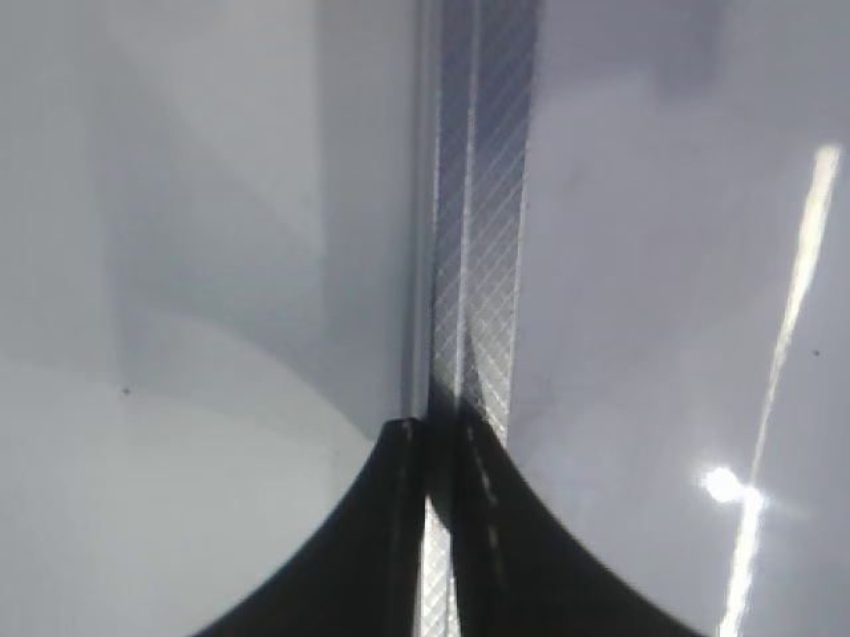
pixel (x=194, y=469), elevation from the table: 0.0 inches
